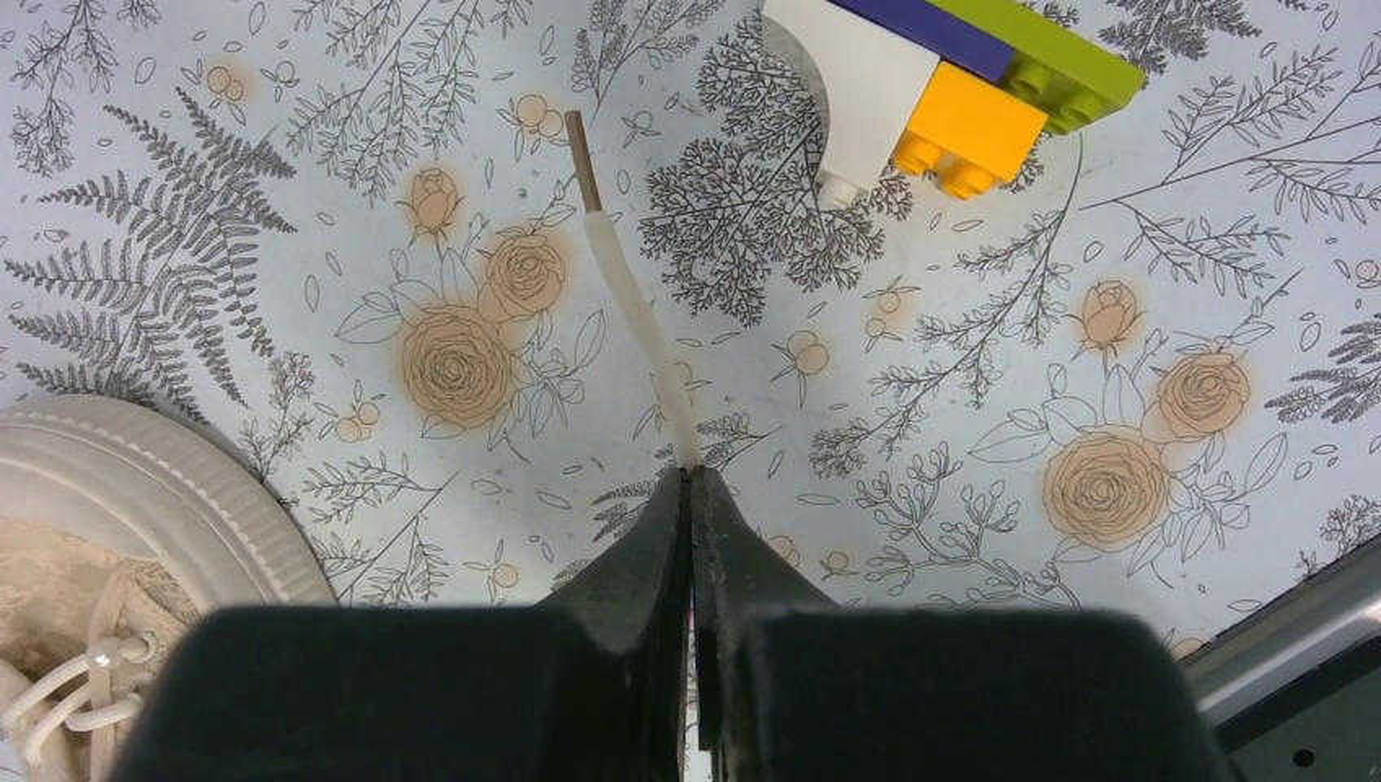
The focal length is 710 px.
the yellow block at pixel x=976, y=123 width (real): 3.2 cm.
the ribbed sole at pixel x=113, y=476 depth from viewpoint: 22.0 cm.
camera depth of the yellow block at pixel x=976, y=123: 18.5 cm.
